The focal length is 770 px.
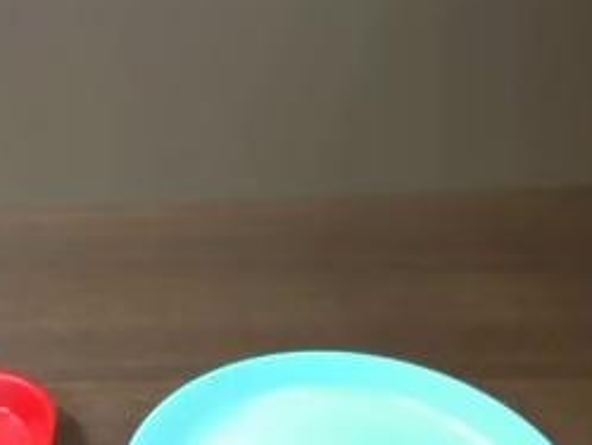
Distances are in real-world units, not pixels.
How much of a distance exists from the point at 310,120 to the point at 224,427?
1.033 feet

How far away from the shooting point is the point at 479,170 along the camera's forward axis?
660 millimetres

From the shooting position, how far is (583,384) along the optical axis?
427 mm

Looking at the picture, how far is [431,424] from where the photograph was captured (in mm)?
373

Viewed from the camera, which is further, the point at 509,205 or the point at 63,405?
the point at 509,205

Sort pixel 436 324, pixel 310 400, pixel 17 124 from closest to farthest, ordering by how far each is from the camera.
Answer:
1. pixel 310 400
2. pixel 436 324
3. pixel 17 124

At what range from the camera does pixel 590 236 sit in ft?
1.932

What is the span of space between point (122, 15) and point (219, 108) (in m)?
0.103

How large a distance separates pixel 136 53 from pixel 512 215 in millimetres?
312

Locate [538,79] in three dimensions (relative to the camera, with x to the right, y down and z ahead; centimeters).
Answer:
(18.7, -11.2, 63.5)

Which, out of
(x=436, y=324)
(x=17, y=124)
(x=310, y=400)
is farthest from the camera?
(x=17, y=124)

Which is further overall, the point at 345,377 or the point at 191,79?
the point at 191,79

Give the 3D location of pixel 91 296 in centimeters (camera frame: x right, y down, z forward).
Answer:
(-13.4, 4.8, 49.3)

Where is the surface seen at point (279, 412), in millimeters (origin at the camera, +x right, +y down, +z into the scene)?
(-9, 92, 375)

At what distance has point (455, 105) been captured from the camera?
63.3 centimetres

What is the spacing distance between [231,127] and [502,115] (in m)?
0.217

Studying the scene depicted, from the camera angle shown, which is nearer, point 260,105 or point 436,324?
point 436,324

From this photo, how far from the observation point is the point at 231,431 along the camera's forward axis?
361 mm

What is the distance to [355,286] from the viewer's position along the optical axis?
0.515 meters

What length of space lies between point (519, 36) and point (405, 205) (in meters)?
0.155

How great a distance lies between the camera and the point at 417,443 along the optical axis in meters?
0.365

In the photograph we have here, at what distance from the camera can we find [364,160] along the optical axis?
25.23 inches

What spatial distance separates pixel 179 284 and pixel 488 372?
20.0cm
